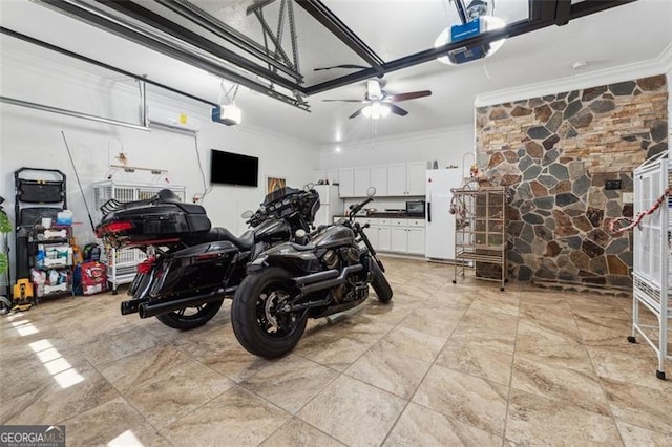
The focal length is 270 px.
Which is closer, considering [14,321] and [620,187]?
[14,321]

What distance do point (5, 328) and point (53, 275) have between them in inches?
34.0

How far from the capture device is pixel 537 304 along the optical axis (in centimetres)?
299

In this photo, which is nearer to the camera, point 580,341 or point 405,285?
point 580,341

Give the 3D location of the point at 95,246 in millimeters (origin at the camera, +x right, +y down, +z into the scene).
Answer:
(-3135, 294, 3543)

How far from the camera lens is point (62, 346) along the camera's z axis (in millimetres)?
2053

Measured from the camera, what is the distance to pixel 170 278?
190cm

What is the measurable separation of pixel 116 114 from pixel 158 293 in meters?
3.35

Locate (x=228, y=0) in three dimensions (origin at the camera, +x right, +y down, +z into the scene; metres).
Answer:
(-0.85, -1.76, 2.14)

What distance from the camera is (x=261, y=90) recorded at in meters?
2.57

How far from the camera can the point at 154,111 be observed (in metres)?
4.18

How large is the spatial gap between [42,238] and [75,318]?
44.5 inches

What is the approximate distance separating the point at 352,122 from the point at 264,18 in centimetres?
330

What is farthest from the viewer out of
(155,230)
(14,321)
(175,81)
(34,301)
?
(175,81)

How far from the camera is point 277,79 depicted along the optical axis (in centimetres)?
246

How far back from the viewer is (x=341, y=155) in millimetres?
7465

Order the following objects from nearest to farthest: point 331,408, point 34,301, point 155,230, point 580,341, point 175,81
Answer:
point 331,408 → point 155,230 → point 580,341 → point 34,301 → point 175,81

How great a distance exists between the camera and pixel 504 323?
2.46 meters

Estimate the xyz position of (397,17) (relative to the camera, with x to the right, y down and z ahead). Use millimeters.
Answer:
(541, -1817, 2398)

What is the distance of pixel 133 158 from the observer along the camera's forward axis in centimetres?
401

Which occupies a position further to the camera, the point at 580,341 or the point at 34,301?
the point at 34,301

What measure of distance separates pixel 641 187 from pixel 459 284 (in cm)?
218

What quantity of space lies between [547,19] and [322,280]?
94.8 inches
